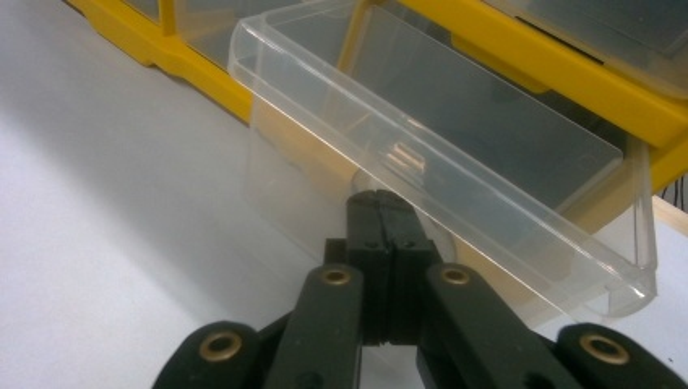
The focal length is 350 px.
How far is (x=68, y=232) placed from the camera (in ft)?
0.491

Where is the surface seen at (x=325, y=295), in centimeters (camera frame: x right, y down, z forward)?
(-0.3, 1.8, 6.3)

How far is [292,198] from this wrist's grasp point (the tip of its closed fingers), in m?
0.045

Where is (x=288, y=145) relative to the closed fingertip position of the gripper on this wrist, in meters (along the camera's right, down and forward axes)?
(-0.027, -0.022, 0.001)

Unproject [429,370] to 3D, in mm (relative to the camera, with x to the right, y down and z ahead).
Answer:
(17, 35, 69)

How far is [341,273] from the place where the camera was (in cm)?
7.1

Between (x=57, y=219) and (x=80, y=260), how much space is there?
0.024m

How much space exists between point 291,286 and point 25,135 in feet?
0.499

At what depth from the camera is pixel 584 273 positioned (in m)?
0.069

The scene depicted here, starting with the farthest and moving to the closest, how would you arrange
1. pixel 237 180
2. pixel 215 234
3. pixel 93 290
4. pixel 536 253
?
pixel 237 180, pixel 215 234, pixel 93 290, pixel 536 253

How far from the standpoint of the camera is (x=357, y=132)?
0.083m

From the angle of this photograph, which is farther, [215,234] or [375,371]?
[215,234]

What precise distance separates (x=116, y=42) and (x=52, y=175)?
0.115 meters

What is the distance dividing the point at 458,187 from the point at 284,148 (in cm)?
6.1

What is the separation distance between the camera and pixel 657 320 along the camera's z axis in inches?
8.50

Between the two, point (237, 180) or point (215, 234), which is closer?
point (215, 234)

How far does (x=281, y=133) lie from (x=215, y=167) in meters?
0.100

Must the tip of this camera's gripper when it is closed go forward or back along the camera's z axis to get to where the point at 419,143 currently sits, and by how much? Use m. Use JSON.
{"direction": "back", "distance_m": 0.036}

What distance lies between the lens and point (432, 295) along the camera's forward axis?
6.6 cm

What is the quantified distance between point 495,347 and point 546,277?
0.101ft

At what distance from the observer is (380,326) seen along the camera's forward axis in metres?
0.076

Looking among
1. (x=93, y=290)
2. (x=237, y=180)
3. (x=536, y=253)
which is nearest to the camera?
(x=536, y=253)

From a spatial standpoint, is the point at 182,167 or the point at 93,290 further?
the point at 182,167

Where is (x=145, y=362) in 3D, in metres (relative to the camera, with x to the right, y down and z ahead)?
(-0.072, 0.061, 0.128)

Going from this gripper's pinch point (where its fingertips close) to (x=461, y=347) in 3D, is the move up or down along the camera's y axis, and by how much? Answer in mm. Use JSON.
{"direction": "down", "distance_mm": 17}

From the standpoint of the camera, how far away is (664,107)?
0.108 metres

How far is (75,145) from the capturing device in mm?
179
